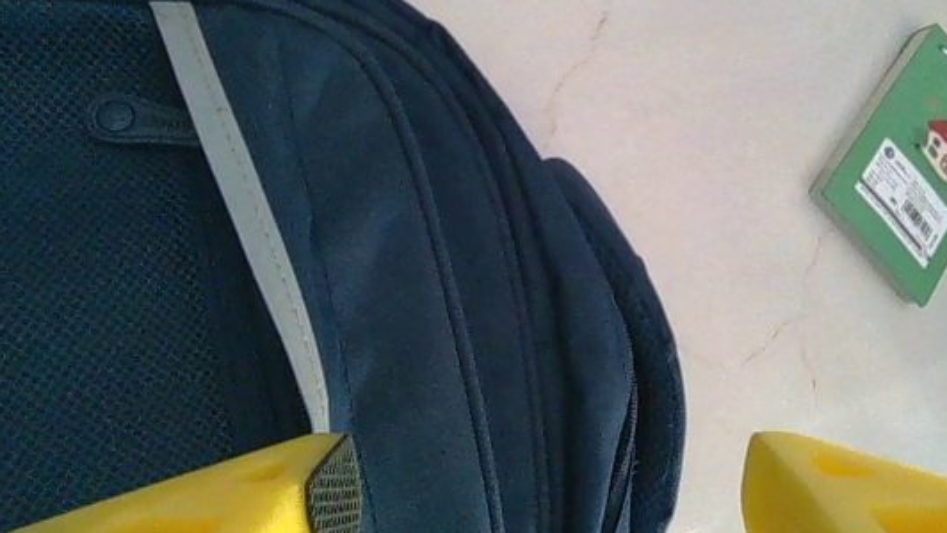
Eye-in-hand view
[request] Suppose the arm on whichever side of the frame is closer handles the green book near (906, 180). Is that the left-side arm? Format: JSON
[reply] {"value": "no"}
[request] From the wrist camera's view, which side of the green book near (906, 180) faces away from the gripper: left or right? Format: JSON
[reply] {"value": "right"}
